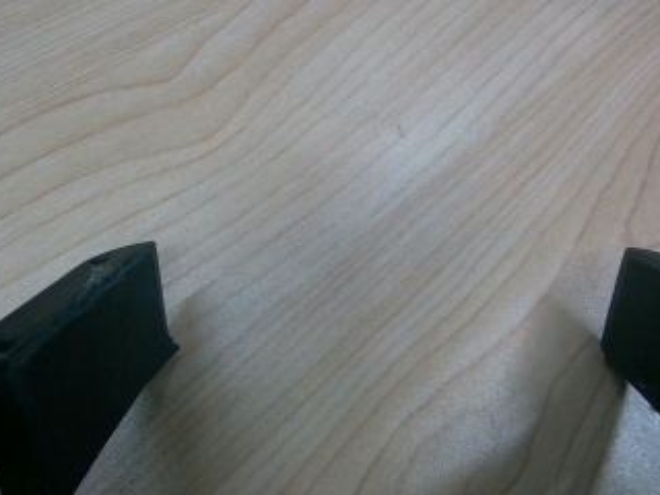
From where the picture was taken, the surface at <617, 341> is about 0.08m away.
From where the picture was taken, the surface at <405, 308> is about 0.10m away.
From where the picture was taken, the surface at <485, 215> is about 0.11m away.
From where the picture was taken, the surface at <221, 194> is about 0.11m away.
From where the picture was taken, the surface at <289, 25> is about 0.14m away.
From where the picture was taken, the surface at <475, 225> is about 0.11m away.
